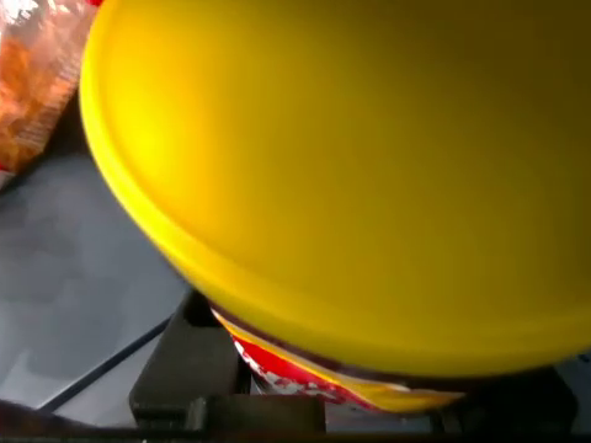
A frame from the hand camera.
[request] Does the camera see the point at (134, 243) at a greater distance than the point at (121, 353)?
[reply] yes
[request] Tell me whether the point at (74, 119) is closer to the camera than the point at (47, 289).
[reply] no
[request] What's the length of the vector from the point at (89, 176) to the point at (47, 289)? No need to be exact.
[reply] 0.10 m
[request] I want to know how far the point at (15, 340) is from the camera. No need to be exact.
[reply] 0.25 m
